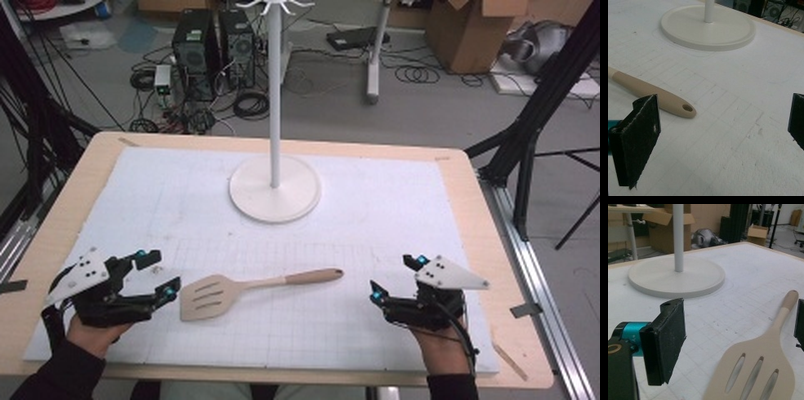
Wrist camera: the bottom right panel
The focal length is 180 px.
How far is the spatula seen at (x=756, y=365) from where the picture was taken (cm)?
19.3
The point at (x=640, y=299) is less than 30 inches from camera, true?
yes
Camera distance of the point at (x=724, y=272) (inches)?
16.2
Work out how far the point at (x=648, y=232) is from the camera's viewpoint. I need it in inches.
98.4
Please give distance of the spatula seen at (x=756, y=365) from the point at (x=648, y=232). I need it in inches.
104.7
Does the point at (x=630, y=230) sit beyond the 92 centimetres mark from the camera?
yes
